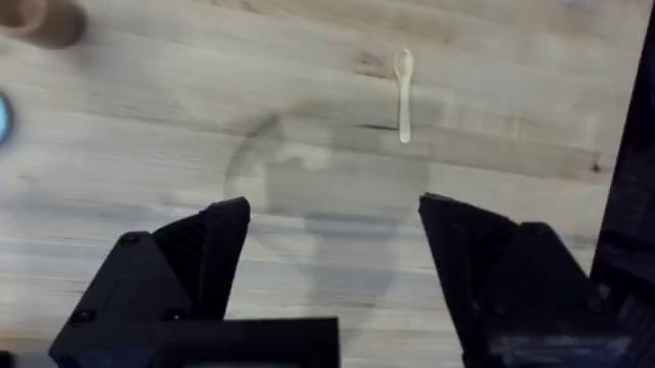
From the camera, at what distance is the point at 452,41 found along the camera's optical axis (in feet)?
1.498

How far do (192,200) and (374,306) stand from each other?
0.858 feet

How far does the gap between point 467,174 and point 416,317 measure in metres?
0.201

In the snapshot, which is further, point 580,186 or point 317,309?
point 580,186

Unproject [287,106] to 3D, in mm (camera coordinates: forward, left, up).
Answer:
(432, 52, 83)

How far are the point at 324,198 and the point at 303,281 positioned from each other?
0.107 m

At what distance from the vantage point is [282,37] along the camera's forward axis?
0.421m

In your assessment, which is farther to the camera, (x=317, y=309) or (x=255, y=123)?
(x=317, y=309)

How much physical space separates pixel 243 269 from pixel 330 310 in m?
0.122

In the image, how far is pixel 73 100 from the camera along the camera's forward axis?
39.2 cm

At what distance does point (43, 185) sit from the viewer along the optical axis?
398 mm

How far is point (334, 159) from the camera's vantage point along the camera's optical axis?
1.476 ft

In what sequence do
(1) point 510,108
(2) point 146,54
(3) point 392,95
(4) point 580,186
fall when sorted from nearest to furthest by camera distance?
1. (2) point 146,54
2. (3) point 392,95
3. (1) point 510,108
4. (4) point 580,186

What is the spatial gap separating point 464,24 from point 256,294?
41.7 cm

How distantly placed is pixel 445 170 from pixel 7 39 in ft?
1.633

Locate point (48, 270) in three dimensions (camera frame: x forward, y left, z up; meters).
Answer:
(0.410, 0.311, -0.101)

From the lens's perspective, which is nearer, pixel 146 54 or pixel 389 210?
pixel 146 54

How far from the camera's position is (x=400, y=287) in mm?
488

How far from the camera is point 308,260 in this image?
1.514 ft

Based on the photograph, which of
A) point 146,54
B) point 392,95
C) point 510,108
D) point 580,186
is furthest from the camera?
point 580,186

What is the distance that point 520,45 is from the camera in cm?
47.3

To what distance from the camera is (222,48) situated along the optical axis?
0.411 m

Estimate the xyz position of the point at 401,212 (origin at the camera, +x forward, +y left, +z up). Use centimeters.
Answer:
(47.4, -8.8, -4.2)
